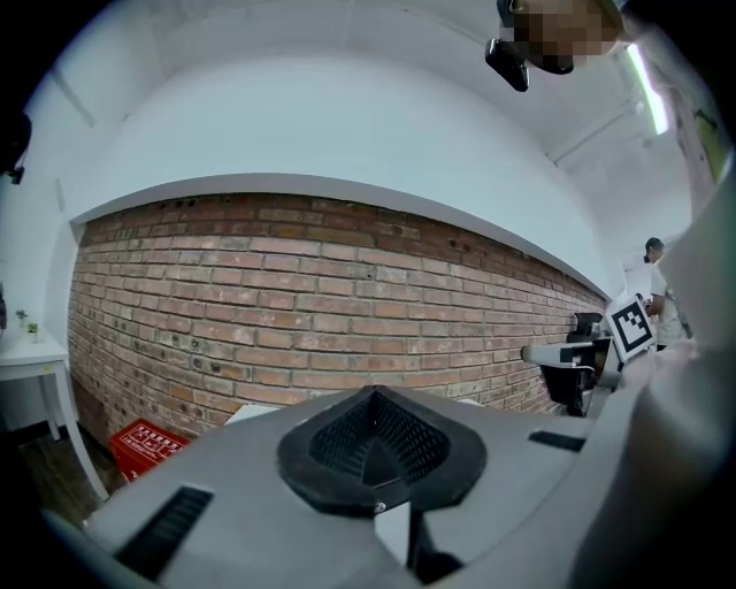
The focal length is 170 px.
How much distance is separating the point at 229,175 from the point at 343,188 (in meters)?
0.352

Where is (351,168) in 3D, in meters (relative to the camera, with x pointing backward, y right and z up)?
(-0.441, -0.057, 0.378)

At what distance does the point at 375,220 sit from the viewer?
589mm

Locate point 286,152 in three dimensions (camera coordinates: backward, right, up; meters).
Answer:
(-0.405, -0.254, 0.438)

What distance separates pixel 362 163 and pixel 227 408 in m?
0.876

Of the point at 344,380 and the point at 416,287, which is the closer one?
the point at 344,380

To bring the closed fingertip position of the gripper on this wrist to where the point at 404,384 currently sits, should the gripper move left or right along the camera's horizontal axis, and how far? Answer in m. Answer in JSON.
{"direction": "right", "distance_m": 0.104}

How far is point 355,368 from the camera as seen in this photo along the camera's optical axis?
0.509 m

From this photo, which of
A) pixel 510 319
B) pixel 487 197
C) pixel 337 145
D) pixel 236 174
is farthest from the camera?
pixel 510 319

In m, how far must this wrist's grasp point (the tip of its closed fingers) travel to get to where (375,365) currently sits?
0.444

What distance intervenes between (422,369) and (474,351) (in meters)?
0.242

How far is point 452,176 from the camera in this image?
0.532m

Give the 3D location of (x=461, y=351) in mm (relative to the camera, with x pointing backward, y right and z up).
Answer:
(-598, 345, -208)

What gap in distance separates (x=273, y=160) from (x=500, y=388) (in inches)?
48.02

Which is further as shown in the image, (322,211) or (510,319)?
(510,319)

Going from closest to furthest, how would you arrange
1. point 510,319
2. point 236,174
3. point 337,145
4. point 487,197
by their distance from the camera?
point 236,174 → point 337,145 → point 487,197 → point 510,319

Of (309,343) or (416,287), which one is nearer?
(309,343)

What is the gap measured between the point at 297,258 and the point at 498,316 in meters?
0.837

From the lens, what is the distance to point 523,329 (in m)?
0.696

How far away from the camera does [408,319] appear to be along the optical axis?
0.569 meters

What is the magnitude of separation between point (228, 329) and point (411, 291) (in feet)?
1.979

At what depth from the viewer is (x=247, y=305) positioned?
1.518ft

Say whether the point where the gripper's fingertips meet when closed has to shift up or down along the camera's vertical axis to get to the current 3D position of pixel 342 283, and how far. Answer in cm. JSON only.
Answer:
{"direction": "up", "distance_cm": 9.4}

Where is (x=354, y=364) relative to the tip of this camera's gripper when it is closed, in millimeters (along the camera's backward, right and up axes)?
(-400, -57, -154)

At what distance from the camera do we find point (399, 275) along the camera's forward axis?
0.582 meters

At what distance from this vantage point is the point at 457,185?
52.9cm

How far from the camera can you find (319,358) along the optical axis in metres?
0.490
